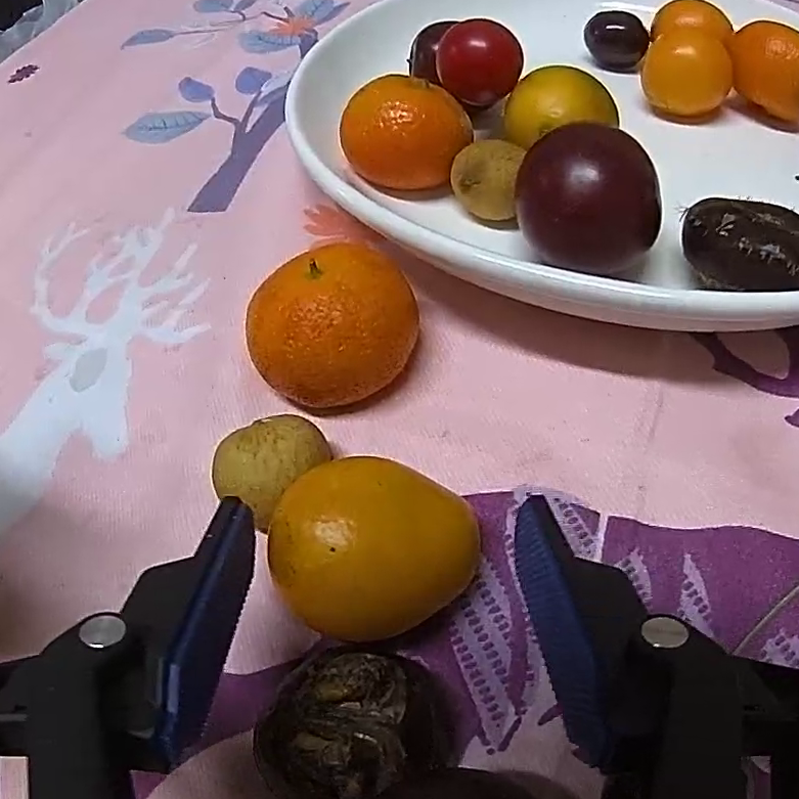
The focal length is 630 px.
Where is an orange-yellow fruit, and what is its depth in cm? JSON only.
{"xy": [334, 317], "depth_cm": 14.7}
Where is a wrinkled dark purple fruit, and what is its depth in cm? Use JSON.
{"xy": [351, 723], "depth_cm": 9.9}
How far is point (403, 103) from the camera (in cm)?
18.6
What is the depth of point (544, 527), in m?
0.102
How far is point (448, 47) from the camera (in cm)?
19.1
